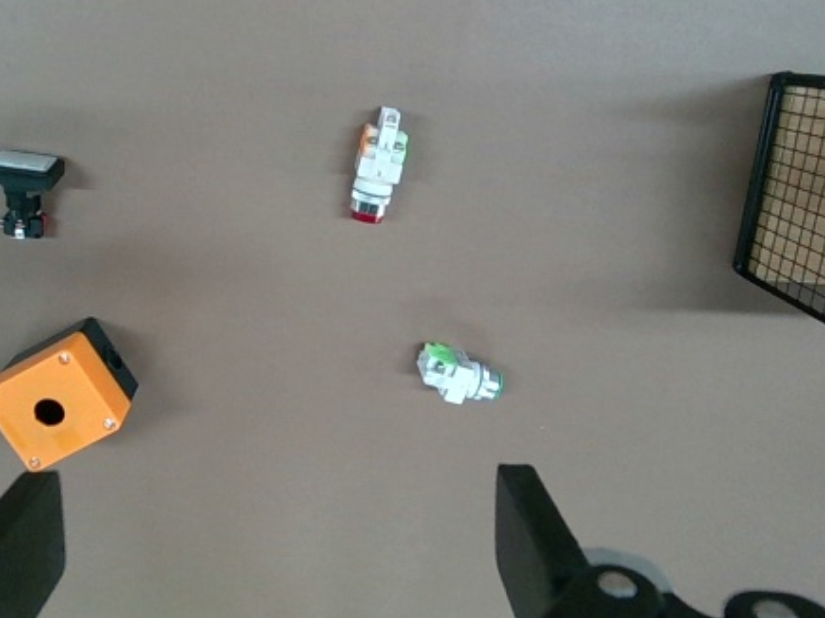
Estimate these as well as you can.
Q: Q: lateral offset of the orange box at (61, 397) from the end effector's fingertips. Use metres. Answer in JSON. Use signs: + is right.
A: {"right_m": -0.179}
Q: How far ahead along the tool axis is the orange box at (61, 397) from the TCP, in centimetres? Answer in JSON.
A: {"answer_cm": 34.3}
